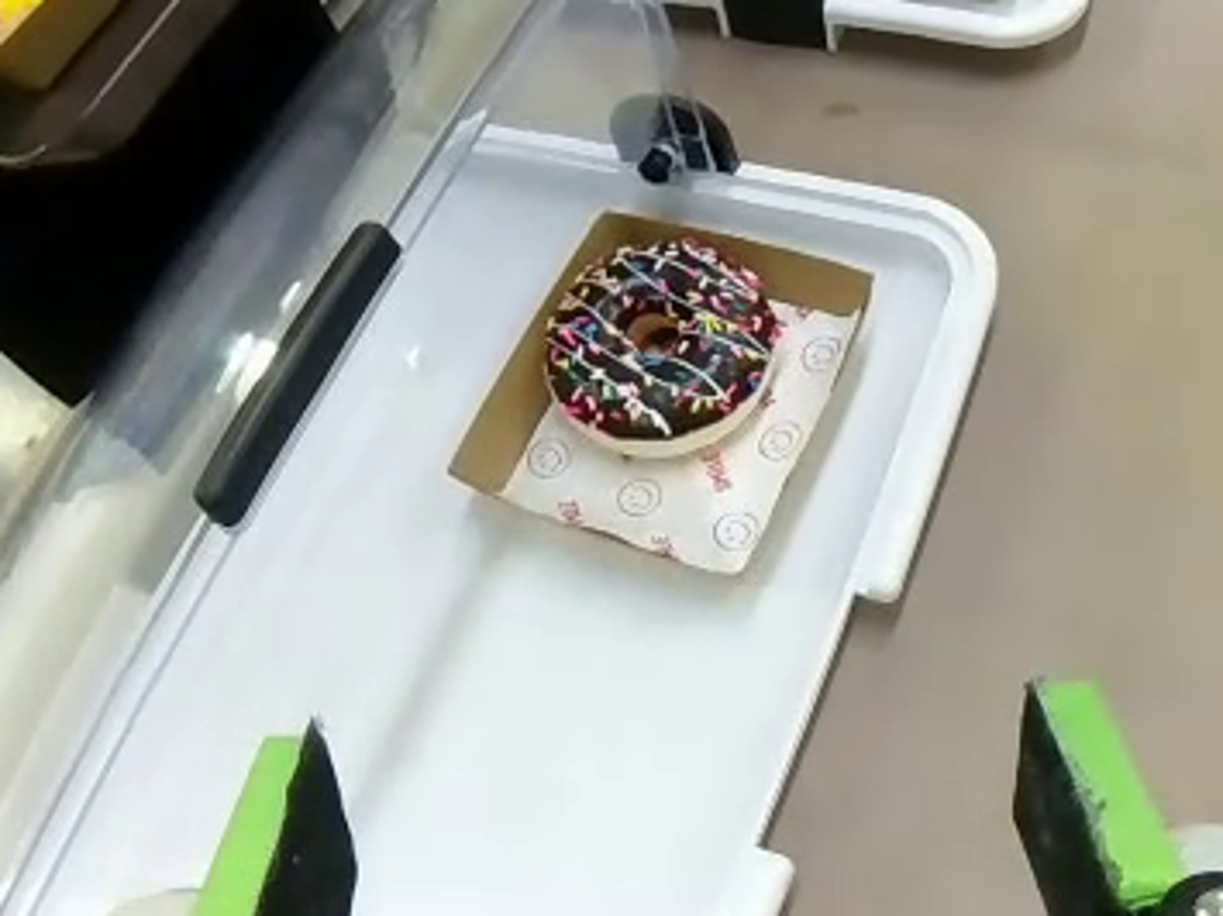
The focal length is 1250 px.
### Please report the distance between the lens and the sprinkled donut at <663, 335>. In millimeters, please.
499

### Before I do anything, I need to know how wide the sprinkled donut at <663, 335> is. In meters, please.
0.090

